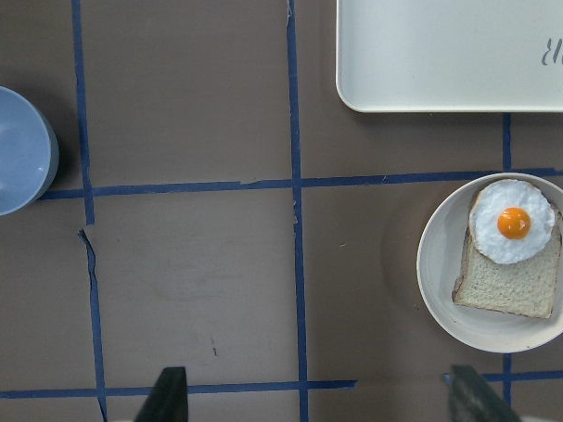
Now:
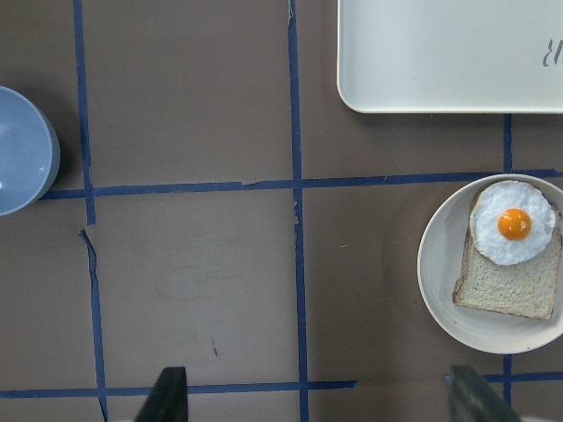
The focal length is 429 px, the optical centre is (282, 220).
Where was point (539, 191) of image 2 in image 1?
[538, 190]
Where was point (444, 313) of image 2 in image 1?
[444, 312]
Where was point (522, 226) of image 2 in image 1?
[522, 225]
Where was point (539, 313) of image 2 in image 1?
[538, 311]
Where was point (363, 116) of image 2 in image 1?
[362, 115]
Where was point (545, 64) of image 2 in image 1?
[544, 63]
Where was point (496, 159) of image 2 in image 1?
[495, 158]
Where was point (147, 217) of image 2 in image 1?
[146, 217]
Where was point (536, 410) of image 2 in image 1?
[536, 409]
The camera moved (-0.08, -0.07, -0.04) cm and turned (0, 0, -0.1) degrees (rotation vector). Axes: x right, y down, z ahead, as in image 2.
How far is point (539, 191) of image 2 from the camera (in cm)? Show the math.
Same point in image 1: (538, 190)
Lens distortion: small
With the camera's turn undone = (538, 190) rotated by (0, 0, 0.1) degrees = (538, 190)
Shift in x = 538 - 539 = -1 px, too small to triangulate
Depth ≈ 46.5 cm
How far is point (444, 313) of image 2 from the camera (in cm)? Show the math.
Same point in image 1: (444, 312)
Lens distortion: small
With the camera's turn undone = (444, 312) rotated by (0, 0, 0.1) degrees = (444, 312)
Shift in y = 312 - 313 = -1 px, too small to triangulate
Depth ≈ 48.8 cm
